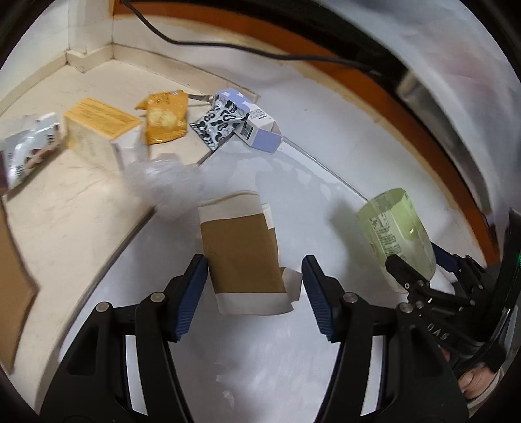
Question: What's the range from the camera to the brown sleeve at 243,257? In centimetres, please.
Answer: 11.4 centimetres

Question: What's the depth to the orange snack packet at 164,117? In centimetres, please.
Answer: 19.3 centimetres

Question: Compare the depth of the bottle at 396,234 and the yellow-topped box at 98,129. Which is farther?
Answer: the bottle

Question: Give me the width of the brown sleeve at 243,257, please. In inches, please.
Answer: 1.7 inches

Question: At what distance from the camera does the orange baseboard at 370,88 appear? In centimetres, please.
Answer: 18.0 centimetres

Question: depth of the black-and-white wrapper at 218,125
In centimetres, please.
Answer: 22.8 centimetres

